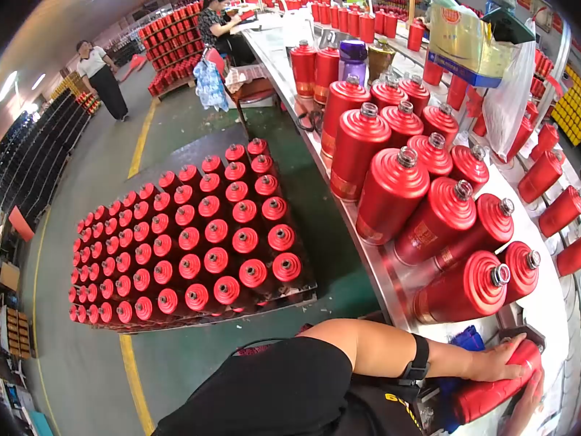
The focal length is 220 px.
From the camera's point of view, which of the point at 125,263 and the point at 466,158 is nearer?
the point at 466,158

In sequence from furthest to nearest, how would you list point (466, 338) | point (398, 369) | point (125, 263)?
point (125, 263) > point (466, 338) > point (398, 369)

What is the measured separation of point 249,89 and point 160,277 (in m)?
1.114

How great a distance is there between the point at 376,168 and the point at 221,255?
0.510m

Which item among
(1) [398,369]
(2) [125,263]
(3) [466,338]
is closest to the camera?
(1) [398,369]

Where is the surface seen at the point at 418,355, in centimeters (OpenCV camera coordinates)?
(17.0, 18.0, 21.8)

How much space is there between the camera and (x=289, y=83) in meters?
0.717

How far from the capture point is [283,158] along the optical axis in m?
1.630

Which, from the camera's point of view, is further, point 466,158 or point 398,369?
point 466,158

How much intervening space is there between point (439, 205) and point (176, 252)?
1306mm

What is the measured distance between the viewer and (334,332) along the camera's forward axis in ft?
0.776

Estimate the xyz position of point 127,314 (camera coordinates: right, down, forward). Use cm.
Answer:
(-55.5, 31.6, 55.5)

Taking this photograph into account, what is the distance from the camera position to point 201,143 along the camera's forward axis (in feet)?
4.724

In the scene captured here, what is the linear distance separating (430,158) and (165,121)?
2.217 meters

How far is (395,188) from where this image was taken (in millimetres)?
259

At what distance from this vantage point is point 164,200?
0.763 m

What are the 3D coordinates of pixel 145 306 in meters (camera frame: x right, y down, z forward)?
(-0.467, 0.277, 0.563)

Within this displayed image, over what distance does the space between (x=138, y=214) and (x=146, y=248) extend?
17.6 centimetres

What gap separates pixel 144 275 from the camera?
2.012ft

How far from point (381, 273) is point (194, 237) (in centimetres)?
56.2

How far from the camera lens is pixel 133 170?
1523mm

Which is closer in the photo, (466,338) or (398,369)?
(398,369)

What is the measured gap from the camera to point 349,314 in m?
0.932
